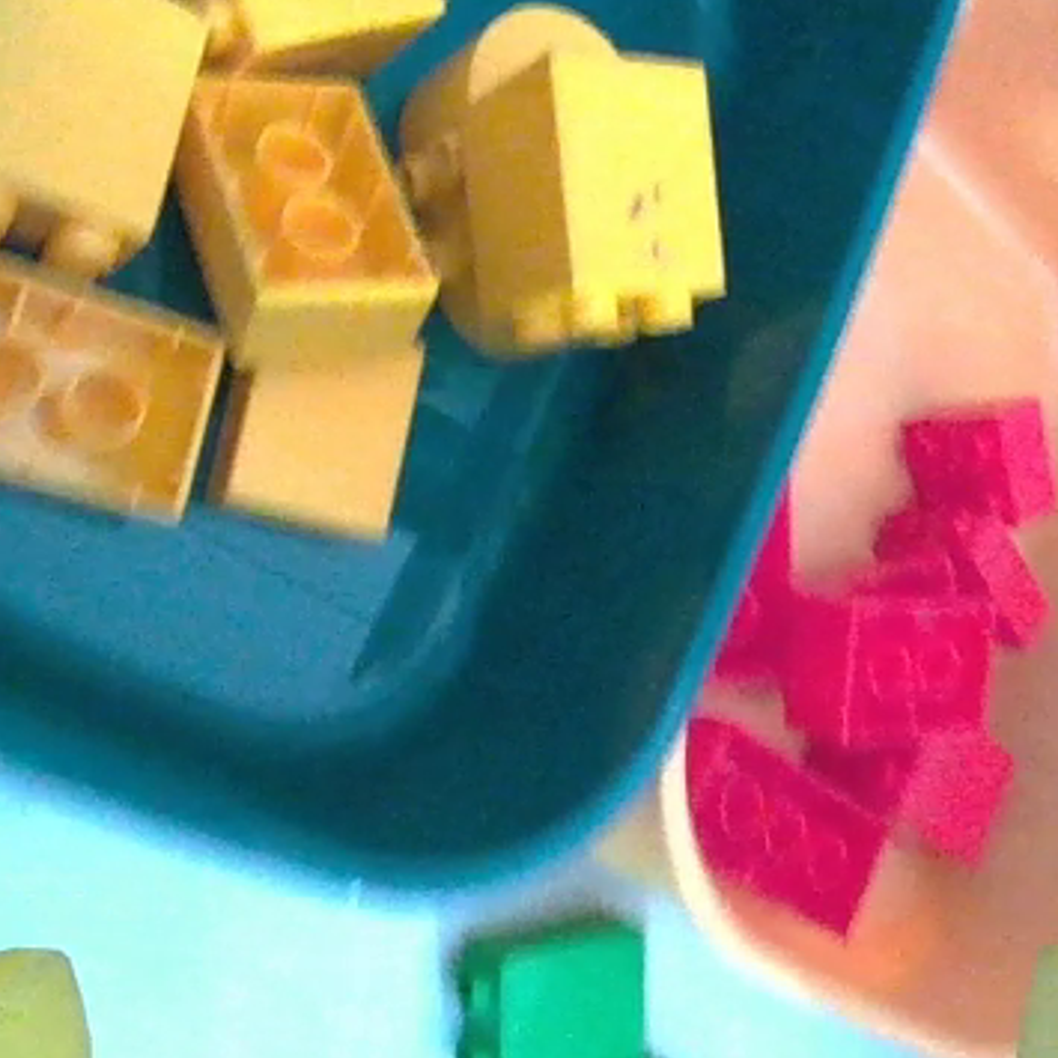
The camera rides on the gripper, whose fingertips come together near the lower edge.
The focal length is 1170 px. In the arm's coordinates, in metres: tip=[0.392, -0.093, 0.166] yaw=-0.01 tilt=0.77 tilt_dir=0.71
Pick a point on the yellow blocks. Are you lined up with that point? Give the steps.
Yellow blocks: at (308, 225)
Going straight down, the gripper lands at: (212, 845)
Error right in the picture: about 0.027 m
Error up in the picture: about 0.095 m
Picture right, in the arm's axes = (cos(yaw), sin(yaw)) = (cos(-0.01), sin(-0.01)) = (1.000, -0.010)
Picture up, in the arm's axes = (-sin(yaw), cos(yaw)) = (0.010, 1.000)
Move = error right * picture right + error up * picture up = 0.027 * (1.000, -0.010) + 0.095 * (0.010, 1.000) = (0.028, 0.095) m
Target = tip + move = (0.392, -0.093) + (0.028, 0.095) = (0.420, 0.002) m
Distance to move = sqrt(0.028^2 + 0.095^2) = 0.099 m
Lined up (within 0.02 m)? 0.099 >= 0.02, so no
